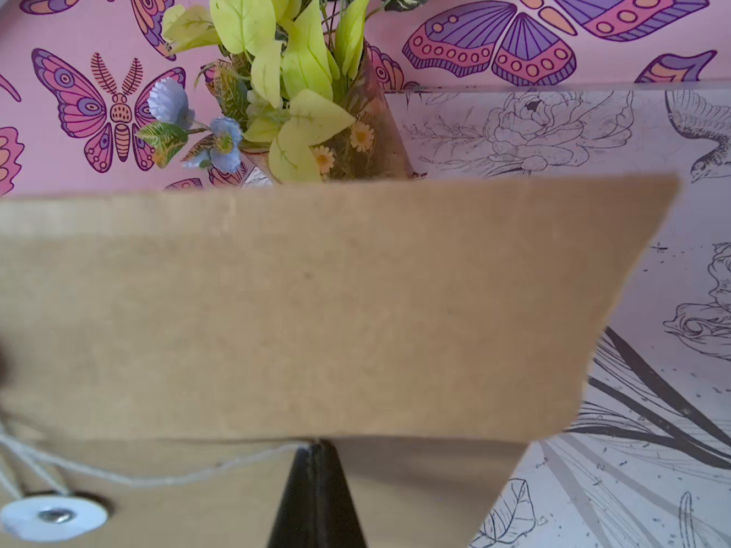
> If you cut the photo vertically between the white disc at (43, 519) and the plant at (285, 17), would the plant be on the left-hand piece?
No
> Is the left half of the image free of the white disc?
No
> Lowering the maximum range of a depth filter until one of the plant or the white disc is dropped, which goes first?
The plant
